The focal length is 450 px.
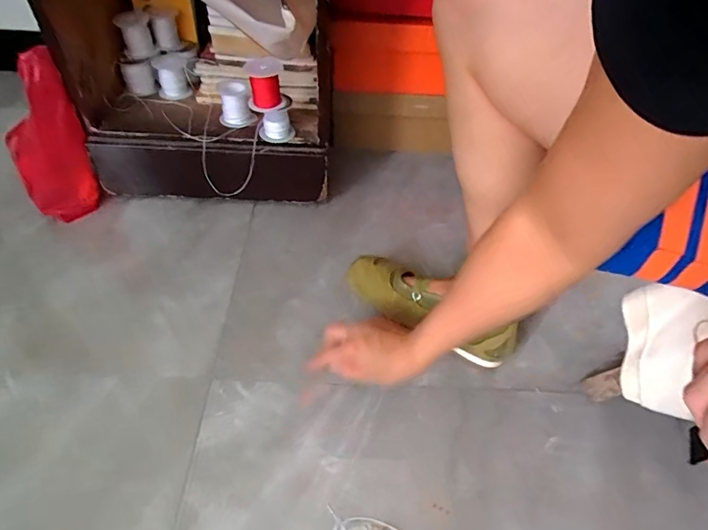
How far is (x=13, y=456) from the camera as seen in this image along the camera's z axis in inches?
20.24

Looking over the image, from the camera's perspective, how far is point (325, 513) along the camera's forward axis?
48.0 centimetres

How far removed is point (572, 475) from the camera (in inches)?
20.43

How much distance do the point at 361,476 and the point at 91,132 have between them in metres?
0.635

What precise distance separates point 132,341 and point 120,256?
0.168m

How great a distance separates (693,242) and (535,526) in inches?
12.78

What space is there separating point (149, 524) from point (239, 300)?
29.3 cm

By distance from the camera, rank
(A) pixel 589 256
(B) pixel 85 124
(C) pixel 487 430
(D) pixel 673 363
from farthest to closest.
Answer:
(B) pixel 85 124 → (C) pixel 487 430 → (D) pixel 673 363 → (A) pixel 589 256

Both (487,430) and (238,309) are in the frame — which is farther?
(238,309)

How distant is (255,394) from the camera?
571mm

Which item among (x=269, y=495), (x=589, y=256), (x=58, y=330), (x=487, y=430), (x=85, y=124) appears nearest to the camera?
(x=589, y=256)

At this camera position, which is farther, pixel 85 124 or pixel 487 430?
pixel 85 124

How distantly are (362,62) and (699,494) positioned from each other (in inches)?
29.25

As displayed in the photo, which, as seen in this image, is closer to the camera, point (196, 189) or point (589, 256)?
point (589, 256)

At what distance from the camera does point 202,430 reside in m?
0.534

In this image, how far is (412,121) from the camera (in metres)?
0.857

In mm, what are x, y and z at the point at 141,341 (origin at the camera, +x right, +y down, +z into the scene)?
(-288, 103, 613)

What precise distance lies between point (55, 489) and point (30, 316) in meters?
0.234

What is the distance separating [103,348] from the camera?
599 mm

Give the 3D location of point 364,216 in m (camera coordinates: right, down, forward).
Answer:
(0.019, -0.087, 0.809)

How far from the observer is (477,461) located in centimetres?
52.5

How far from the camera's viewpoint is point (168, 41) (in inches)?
30.49

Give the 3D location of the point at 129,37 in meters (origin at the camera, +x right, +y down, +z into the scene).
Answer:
(-0.370, -0.375, 0.746)
